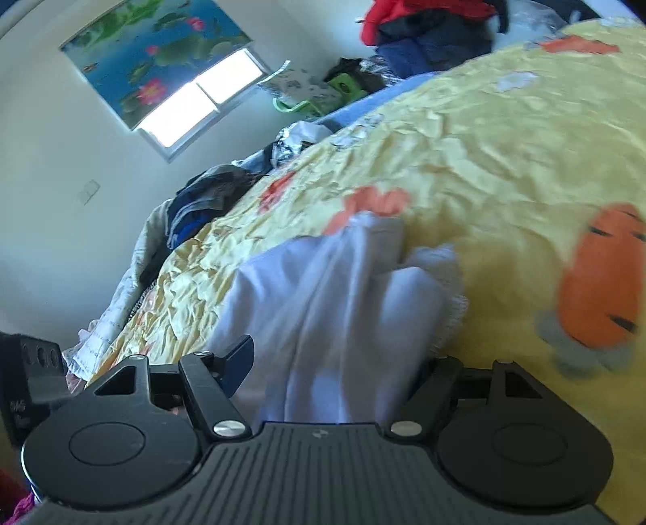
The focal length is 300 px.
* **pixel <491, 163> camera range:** 0.19m
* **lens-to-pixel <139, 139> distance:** 1.71m
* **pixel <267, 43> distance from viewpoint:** 1.97m
